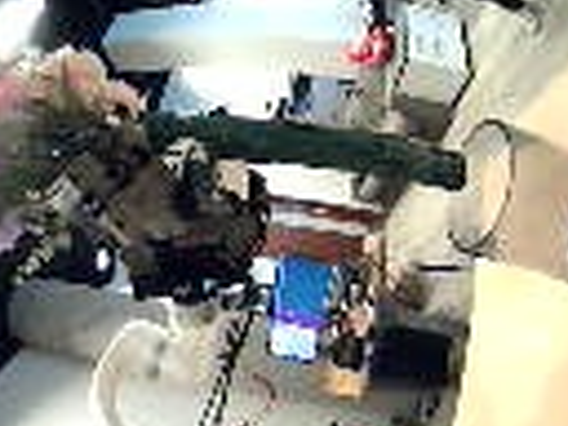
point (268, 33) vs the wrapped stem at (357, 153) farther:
point (268, 33)
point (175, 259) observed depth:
0.4 m
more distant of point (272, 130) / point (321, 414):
point (321, 414)
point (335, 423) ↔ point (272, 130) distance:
2.1 m
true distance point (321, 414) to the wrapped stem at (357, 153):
2.7 m
